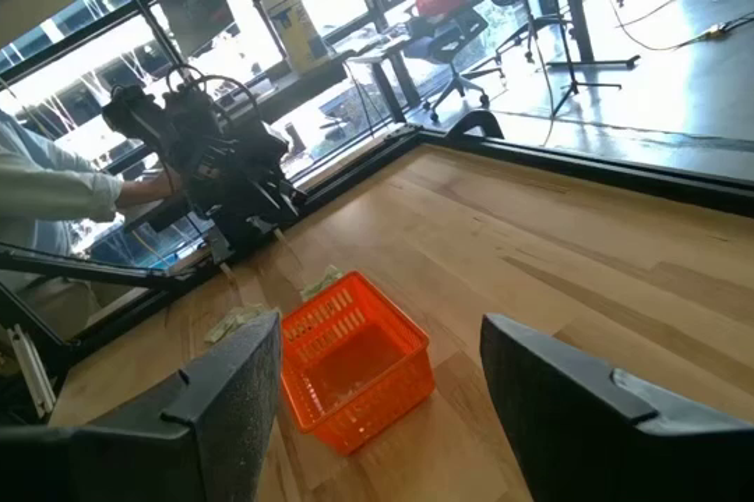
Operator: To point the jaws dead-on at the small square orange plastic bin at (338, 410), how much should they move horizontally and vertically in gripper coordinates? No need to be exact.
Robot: Left by 14 millimeters; down by 159 millimeters.
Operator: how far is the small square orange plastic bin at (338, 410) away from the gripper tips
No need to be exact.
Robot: 227 millimeters.
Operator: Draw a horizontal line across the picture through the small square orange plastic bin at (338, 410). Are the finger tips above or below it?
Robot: Above.
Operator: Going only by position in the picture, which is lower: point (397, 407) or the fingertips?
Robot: Point (397, 407).
